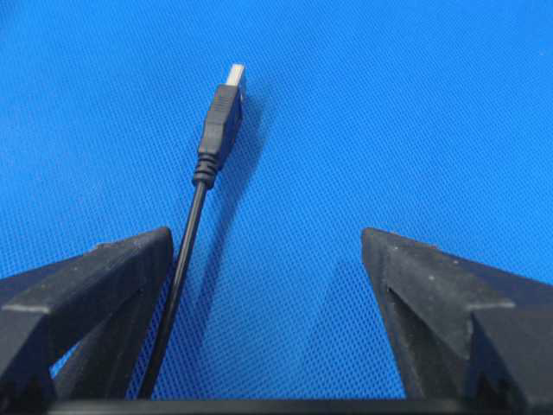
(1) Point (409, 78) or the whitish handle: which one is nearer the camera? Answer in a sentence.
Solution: I can't spot any whitish handle.
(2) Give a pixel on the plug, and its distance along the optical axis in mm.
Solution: (222, 113), 163 millimeters
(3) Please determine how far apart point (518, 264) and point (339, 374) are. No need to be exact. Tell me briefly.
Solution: Roughly 64 millimeters.
